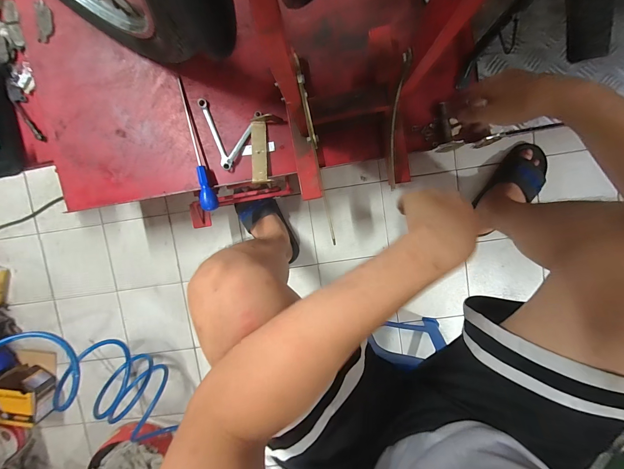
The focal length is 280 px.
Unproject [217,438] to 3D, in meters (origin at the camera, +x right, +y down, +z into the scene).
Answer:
(-0.068, 0.148, 0.207)

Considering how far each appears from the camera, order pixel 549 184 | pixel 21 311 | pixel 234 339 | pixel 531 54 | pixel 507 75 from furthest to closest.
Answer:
1. pixel 21 311
2. pixel 549 184
3. pixel 531 54
4. pixel 507 75
5. pixel 234 339

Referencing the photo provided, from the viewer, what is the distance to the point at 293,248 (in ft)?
2.530

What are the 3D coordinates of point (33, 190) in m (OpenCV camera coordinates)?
(-0.768, -0.121, 0.781)

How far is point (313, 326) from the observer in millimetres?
235

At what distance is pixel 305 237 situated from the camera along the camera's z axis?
0.791m

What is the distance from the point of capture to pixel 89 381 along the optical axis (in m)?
0.830

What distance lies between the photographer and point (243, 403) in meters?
0.215

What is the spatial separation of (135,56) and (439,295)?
91.4 cm

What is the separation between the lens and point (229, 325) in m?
0.264

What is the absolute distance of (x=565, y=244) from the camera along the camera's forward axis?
388 millimetres

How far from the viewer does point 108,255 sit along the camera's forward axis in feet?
2.655

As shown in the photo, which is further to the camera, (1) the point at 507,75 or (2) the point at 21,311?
(2) the point at 21,311

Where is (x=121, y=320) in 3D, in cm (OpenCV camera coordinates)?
(-55.5, 25.2, 83.1)

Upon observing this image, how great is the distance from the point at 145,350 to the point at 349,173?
77.7cm

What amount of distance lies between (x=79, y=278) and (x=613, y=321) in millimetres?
1121

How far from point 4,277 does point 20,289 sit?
0.055 metres

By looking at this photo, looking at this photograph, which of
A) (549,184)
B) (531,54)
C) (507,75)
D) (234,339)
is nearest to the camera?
(234,339)

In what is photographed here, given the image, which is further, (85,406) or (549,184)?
(85,406)

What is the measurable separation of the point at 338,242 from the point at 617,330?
558mm

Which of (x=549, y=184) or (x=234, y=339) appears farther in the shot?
(x=549, y=184)

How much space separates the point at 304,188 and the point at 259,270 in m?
0.310

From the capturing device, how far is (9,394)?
0.765 meters
